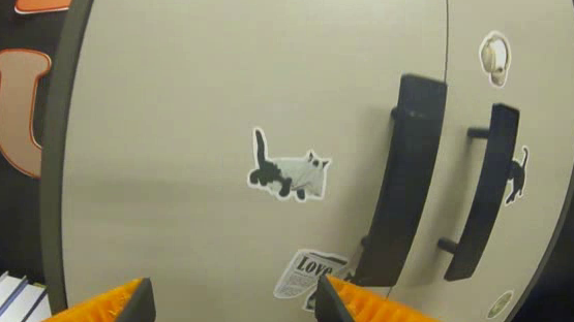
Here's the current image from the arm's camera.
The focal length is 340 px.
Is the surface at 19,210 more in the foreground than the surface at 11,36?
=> no
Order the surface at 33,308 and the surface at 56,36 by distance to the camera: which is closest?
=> surface at 33,308
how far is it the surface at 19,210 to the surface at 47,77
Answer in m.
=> 0.335
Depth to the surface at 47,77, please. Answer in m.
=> 0.500
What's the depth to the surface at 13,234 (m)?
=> 0.539
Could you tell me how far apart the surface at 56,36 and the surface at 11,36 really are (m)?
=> 0.115
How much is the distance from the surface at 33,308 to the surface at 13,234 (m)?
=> 0.420
